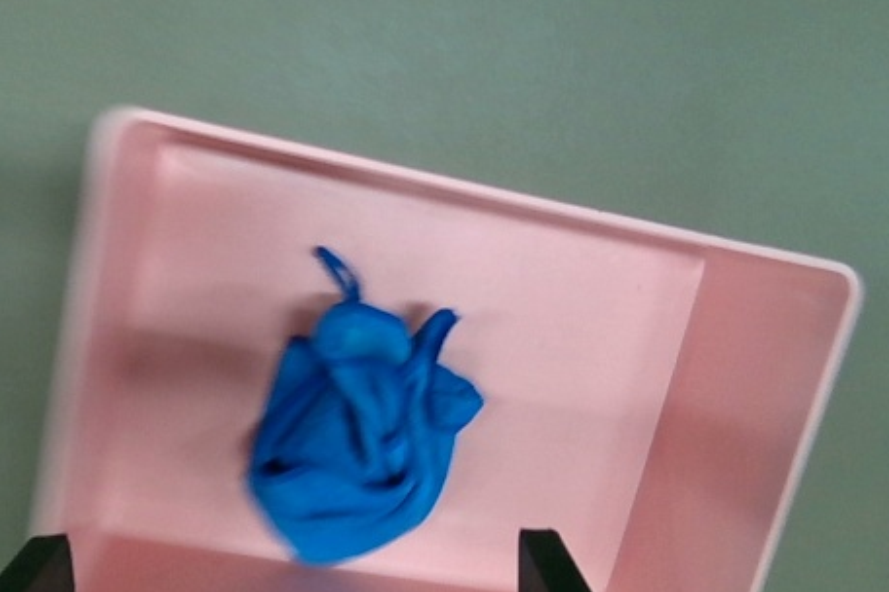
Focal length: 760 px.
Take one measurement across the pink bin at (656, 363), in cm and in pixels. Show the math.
Real size ≈ 32.2 cm
Edges: (57, 384), (775, 541)
Apparent size = √((775 - 57)² + (541 - 384)²) = 735 px
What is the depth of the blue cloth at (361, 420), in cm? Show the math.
Real size ≈ 9.7 cm
Edges: (272, 391), (450, 449)
Apparent size = √((450 - 272)² + (449 - 391)²) = 187 px
Depth = focal length · real size / apparent size = 760 · 9.7 / 187 = 39.4 cm
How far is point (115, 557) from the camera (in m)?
0.392
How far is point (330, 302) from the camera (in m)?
0.396
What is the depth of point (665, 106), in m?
0.392
